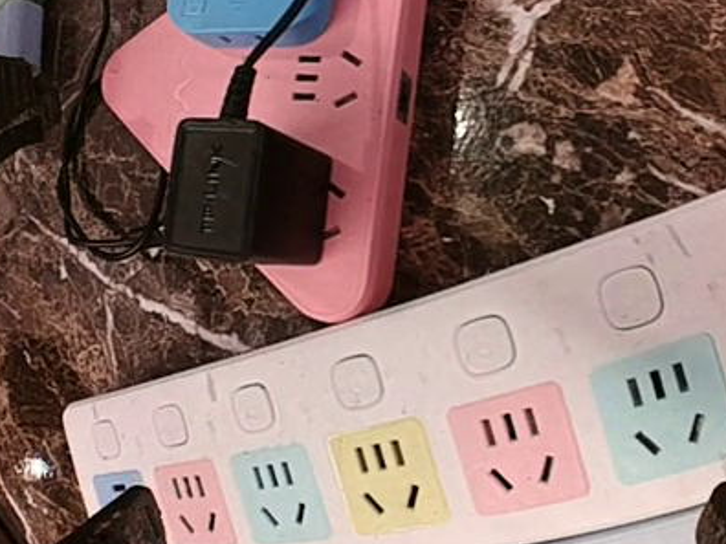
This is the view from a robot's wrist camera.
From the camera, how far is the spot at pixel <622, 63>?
It's about 7.1 in away.
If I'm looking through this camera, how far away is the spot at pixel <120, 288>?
It's about 11.1 in away.
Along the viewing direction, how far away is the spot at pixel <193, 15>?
It's 7.3 in away.
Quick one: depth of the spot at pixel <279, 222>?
About 6.4 in from the camera.
